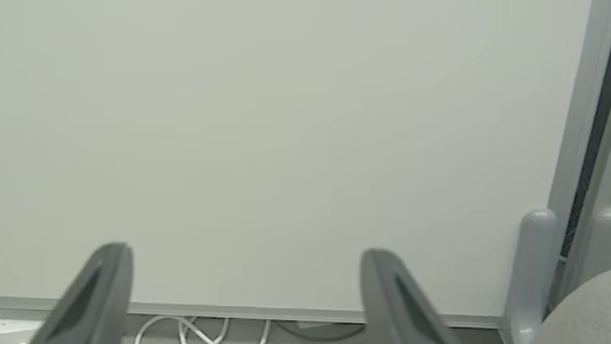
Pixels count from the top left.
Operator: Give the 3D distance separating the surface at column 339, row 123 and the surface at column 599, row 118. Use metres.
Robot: The distance is about 0.287 m.
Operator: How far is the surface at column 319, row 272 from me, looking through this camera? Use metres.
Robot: Estimated at 0.768 m.
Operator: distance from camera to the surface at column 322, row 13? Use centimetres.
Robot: Roughly 63.7 cm.
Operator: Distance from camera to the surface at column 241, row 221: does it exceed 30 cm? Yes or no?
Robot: Yes
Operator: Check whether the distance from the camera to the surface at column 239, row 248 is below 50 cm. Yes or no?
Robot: No
